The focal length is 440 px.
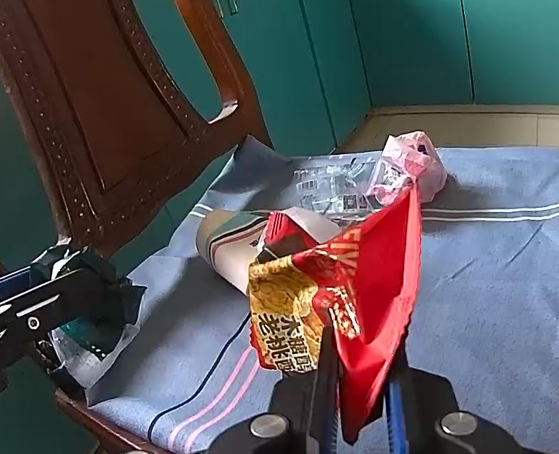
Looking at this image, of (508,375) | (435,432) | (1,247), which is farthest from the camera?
(1,247)

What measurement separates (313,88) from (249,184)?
88.6cm

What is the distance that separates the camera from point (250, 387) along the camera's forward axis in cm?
28.6

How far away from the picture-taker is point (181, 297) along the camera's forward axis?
0.403 m

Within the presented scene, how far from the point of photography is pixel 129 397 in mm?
308

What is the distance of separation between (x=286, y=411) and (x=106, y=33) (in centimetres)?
42.5

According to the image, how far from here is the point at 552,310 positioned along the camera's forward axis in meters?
0.241

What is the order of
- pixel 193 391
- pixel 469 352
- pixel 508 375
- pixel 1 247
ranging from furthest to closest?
pixel 1 247
pixel 193 391
pixel 469 352
pixel 508 375

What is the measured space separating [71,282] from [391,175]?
0.292 m

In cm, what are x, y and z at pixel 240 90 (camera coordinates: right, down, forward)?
(-5.4, -17.2, 54.1)

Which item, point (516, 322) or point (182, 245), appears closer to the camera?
point (516, 322)

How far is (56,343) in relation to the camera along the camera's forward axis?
18.6 cm

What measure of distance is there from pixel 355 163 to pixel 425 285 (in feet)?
0.710

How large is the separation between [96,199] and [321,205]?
0.228 meters

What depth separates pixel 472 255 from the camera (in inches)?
12.42

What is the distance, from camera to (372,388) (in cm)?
9.4

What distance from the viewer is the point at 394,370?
93 millimetres

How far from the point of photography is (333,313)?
0.118m

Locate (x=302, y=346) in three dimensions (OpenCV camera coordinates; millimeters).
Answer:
(7, 38, 139)

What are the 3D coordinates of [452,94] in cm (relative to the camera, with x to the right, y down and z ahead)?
(64.3, -51.0, 152.3)

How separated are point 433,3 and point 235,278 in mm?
1419

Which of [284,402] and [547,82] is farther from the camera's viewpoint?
[547,82]

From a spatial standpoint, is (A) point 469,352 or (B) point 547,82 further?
(B) point 547,82
